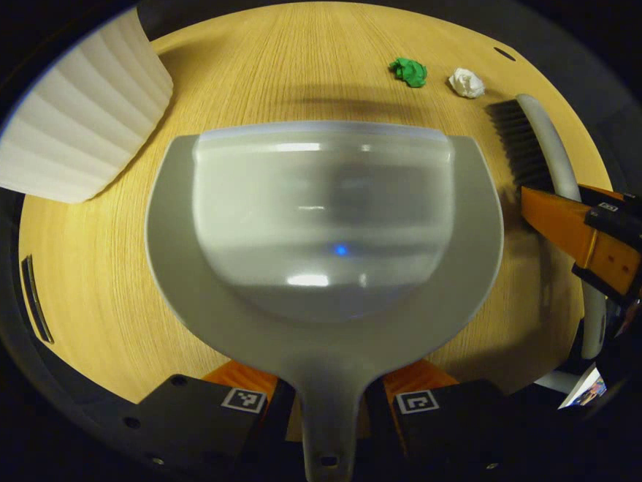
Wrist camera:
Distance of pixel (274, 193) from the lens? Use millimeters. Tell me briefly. The camera is separated from pixel (274, 193) by 141mm.
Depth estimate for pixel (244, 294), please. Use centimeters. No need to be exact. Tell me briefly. Pixel (244, 294) has a depth from the camera of 14cm.
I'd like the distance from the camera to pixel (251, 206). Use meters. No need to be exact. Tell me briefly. In camera coordinates, pixel (251, 206) has a depth of 0.14m.
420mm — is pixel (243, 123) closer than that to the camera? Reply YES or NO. YES
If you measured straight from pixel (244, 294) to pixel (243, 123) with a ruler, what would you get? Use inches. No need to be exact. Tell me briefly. The real-world distance between pixel (244, 294) and pixel (243, 123) is approximately 7in.
